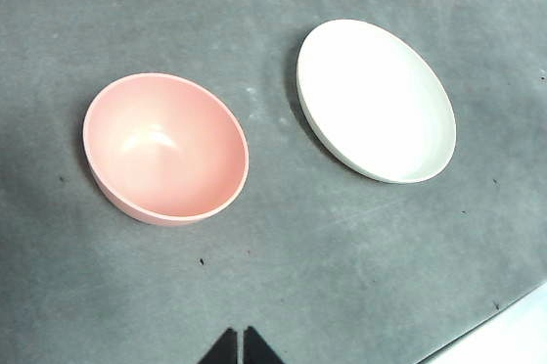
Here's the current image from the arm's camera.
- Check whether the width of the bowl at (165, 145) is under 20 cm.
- Yes
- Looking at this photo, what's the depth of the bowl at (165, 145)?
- 37.1 cm
